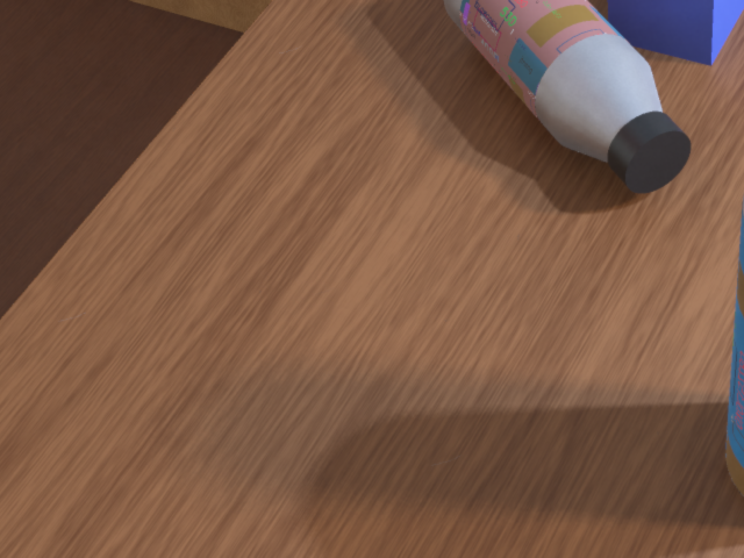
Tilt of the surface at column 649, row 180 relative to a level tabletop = 90 deg
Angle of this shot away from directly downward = 41 deg
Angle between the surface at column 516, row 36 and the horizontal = 46 deg
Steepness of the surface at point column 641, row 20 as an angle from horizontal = 90 deg
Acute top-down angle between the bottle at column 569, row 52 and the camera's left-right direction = 64 deg
